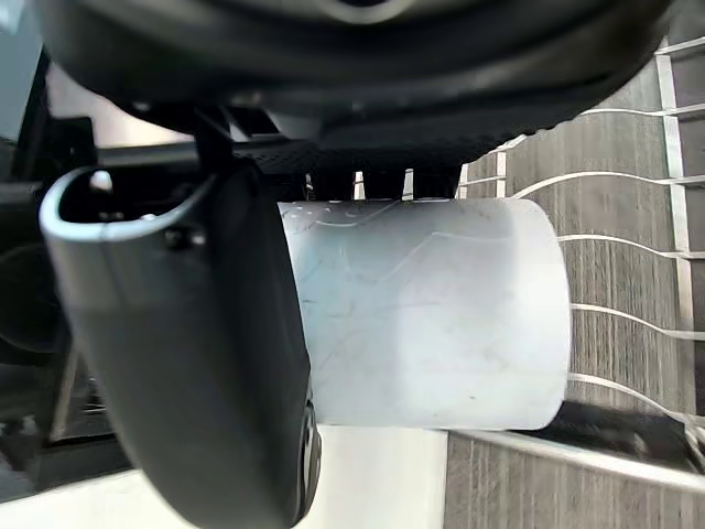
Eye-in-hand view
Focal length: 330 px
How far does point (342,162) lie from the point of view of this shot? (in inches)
3.2 inches
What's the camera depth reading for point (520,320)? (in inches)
3.3 inches
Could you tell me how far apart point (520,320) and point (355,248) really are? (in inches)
1.8 inches
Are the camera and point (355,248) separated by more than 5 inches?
no
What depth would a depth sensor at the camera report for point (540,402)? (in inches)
3.5 inches
